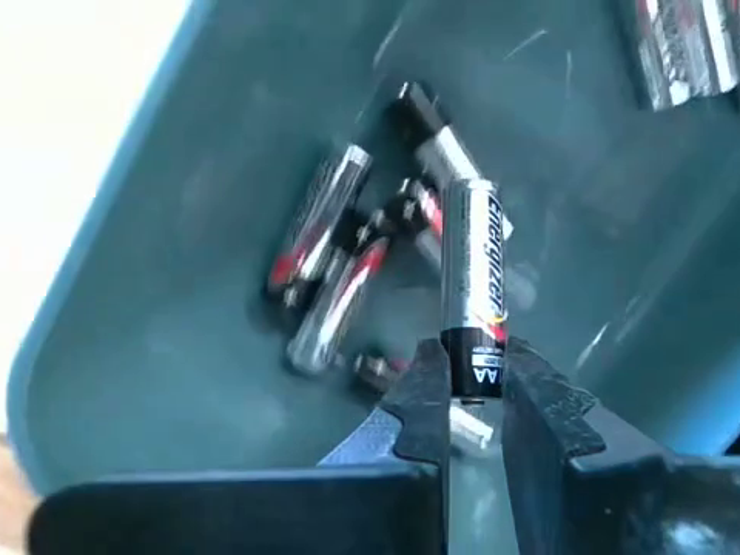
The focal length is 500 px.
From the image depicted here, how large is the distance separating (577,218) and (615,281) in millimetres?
26

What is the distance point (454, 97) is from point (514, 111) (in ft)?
0.061

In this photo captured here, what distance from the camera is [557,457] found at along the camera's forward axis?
0.192 feet

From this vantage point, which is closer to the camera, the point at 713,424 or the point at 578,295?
the point at 713,424

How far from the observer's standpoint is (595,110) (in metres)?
0.143

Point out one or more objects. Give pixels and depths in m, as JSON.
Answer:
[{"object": "silvery battery", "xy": [474, 293], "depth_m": 0.105}]

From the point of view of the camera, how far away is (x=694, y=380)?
137mm

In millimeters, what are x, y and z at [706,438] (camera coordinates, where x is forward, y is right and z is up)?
(124, 91, -43)

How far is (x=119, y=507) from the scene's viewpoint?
37 mm

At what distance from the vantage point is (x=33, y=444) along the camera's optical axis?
0.084m

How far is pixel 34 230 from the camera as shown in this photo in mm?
158

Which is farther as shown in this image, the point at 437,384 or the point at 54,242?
the point at 54,242

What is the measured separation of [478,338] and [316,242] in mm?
61

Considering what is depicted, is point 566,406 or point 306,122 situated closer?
point 566,406

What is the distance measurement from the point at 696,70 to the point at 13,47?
18.8 centimetres

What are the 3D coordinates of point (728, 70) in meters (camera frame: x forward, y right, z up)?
(0.131, 0.102, 0.060)

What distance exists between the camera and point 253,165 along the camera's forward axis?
5.79 inches

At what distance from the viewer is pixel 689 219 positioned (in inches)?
5.90
